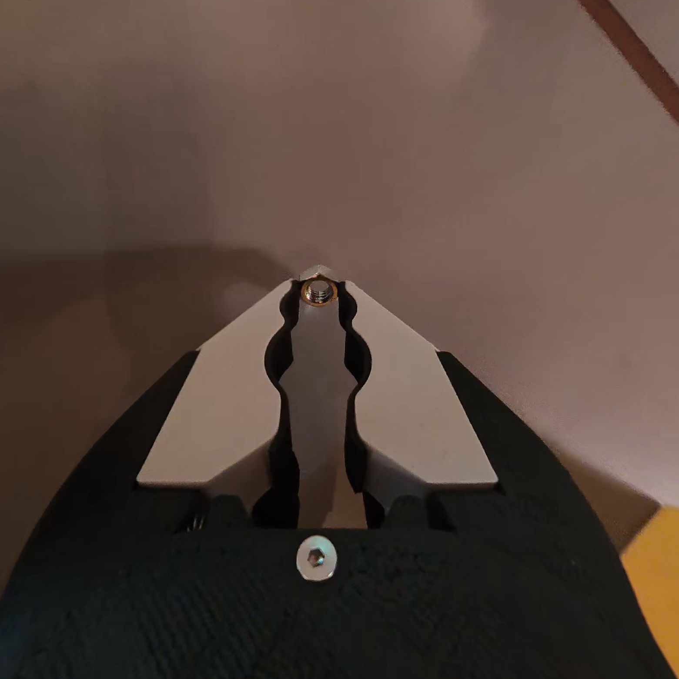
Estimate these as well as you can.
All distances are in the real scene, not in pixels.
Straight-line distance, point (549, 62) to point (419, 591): 281 mm.
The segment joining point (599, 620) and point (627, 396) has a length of 200 mm.
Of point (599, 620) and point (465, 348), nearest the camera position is point (599, 620).
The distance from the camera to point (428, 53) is 189 mm.
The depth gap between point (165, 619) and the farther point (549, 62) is 161 mm.
